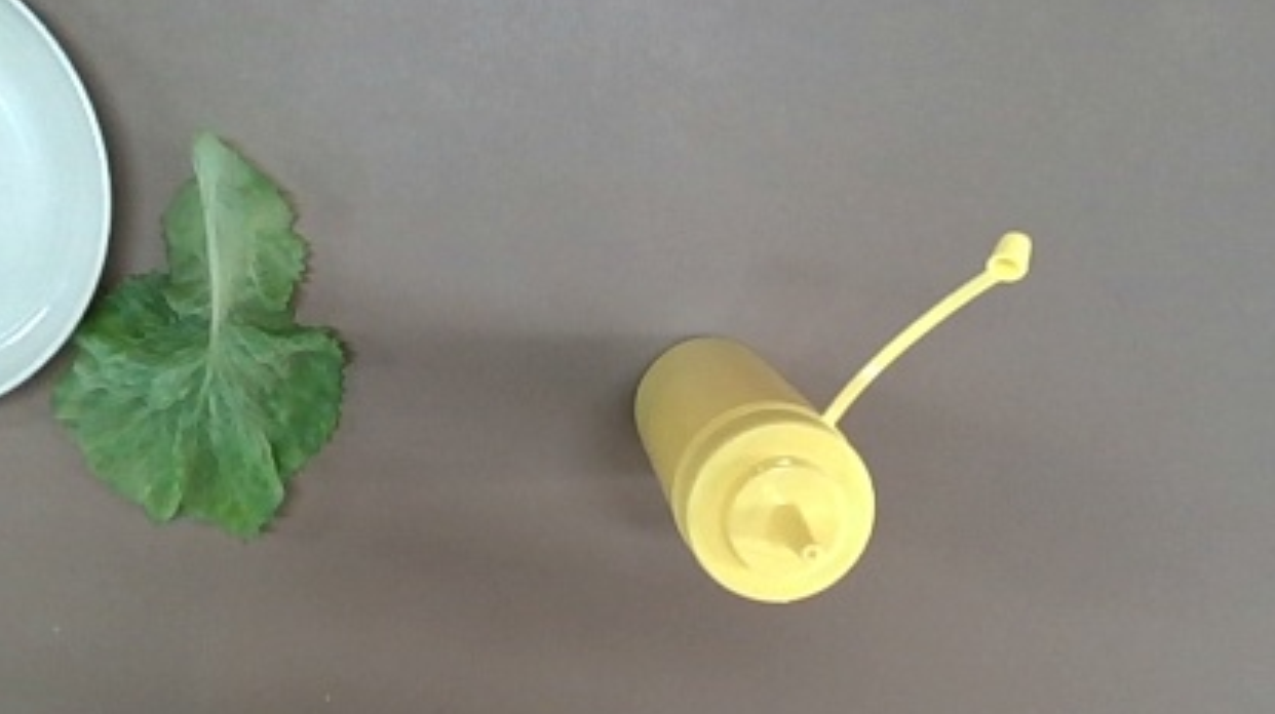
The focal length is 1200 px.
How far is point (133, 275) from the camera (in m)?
0.52
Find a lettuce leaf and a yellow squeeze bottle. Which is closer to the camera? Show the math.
Lettuce leaf: at (192, 395), depth ≈ 51.8 cm
Yellow squeeze bottle: at (768, 487), depth ≈ 37.6 cm
Comparison: 37.6 < 51.8
Closer to the camera: yellow squeeze bottle
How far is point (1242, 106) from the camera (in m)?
0.51
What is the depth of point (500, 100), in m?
0.51
